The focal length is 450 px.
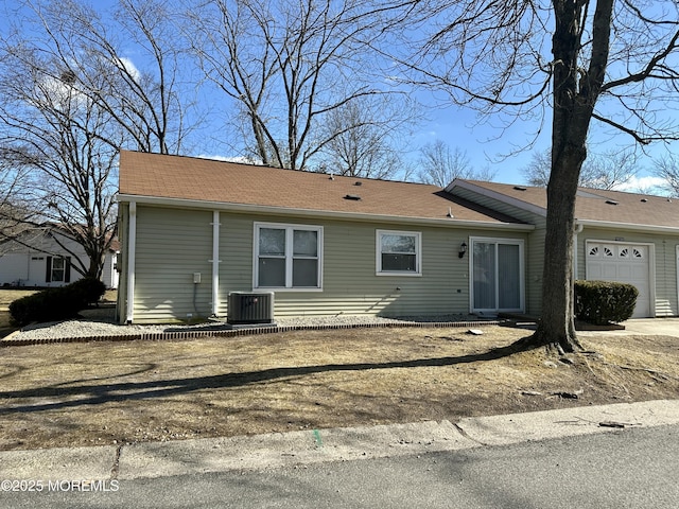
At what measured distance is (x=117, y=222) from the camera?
62.1 feet

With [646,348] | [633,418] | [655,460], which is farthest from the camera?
[646,348]

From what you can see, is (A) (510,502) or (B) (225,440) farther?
(B) (225,440)

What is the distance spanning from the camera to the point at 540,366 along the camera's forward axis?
6.20 m

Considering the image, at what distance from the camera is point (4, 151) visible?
16.8 m

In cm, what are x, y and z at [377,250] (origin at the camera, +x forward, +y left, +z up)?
(1152, -95, 9)

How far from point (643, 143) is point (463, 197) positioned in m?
8.77

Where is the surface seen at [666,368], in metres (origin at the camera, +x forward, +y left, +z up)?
(6.52, -4.70, -1.64)

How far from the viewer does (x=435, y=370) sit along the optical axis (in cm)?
600

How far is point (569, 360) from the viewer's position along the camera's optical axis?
6.38m

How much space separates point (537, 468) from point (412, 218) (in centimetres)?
858

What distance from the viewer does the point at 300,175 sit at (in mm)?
14492

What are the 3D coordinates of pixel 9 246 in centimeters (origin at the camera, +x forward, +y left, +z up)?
(2608, 1897, 46)

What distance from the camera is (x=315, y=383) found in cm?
530

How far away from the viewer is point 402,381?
18.0 feet

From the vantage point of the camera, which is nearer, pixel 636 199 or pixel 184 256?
pixel 184 256

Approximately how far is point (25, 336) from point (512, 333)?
9.08 metres

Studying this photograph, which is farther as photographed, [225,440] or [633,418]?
[633,418]

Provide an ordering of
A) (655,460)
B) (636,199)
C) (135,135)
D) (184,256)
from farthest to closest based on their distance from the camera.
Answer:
1. (135,135)
2. (636,199)
3. (184,256)
4. (655,460)

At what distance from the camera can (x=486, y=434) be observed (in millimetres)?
4020

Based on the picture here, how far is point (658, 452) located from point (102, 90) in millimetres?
22411

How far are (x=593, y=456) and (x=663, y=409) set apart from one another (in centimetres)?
198

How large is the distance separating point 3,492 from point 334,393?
294cm
